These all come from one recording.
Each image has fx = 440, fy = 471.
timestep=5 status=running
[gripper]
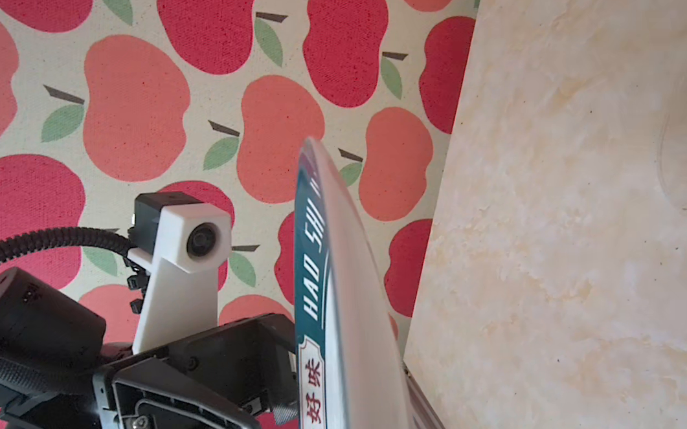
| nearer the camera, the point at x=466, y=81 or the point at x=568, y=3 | the point at x=568, y=3 |
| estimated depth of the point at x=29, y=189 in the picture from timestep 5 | 0.68 m |
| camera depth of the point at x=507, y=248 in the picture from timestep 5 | 0.52 m |
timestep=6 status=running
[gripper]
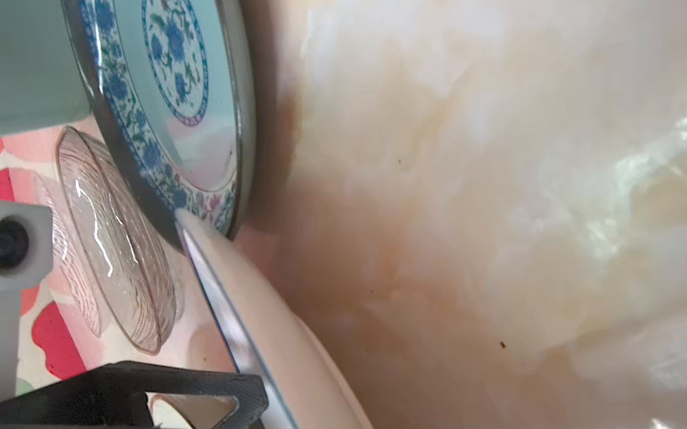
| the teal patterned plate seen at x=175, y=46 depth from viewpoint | 0.19 m |
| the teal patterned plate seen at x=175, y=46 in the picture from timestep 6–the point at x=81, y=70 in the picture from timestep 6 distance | 0.07 m |
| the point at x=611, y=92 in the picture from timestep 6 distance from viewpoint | 0.07 m |
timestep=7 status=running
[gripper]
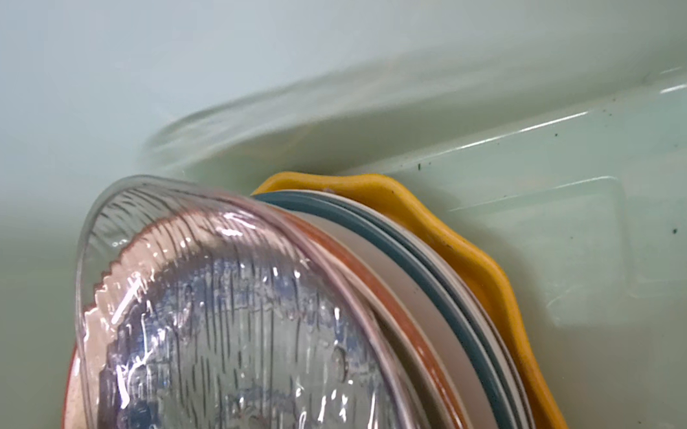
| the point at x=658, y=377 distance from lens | 0.12 m |
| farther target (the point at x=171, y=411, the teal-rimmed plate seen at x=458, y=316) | the point at x=171, y=411 |
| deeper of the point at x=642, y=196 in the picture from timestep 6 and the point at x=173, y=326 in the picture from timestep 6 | the point at x=173, y=326 in the picture from timestep 6 |
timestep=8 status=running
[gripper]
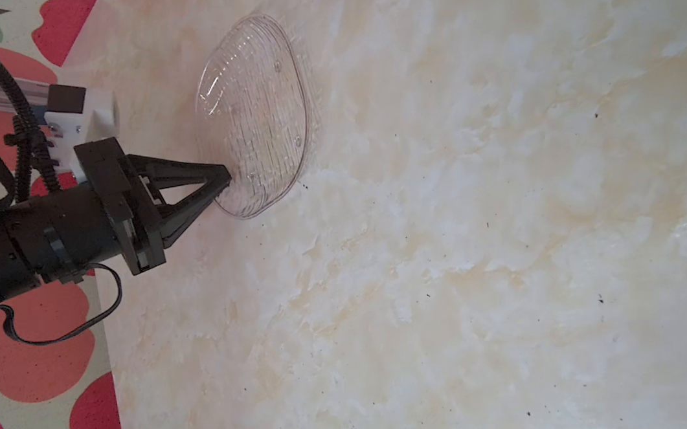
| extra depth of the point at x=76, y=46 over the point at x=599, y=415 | 0.54 m |
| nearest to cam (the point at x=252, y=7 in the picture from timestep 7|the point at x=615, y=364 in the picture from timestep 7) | the point at x=252, y=7 in the picture from timestep 7 |
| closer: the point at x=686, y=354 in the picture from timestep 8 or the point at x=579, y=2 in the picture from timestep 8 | the point at x=686, y=354 in the picture from timestep 8 |
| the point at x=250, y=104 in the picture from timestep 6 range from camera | 0.15 m |
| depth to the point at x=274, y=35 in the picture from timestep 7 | 0.10 m |
